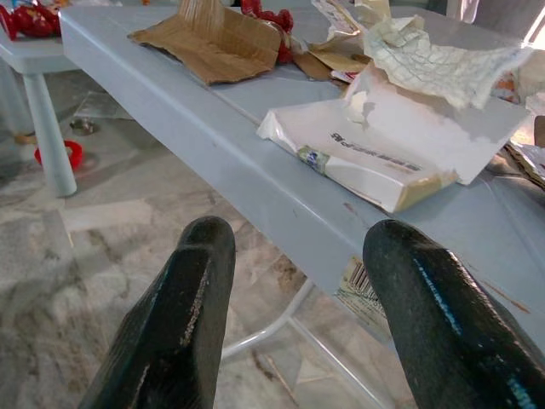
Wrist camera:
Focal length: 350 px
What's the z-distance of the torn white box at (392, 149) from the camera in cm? 22.2 centimeters
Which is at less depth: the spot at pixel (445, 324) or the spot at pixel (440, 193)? The spot at pixel (445, 324)
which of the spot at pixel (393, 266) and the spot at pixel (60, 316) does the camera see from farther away The spot at pixel (60, 316)
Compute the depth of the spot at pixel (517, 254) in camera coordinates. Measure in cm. 17.7 centimeters
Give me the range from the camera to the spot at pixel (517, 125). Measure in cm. 22.5 centimeters
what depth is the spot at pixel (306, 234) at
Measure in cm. 17.8 centimeters
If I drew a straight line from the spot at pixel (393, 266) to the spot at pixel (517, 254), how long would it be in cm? 13.3 centimeters
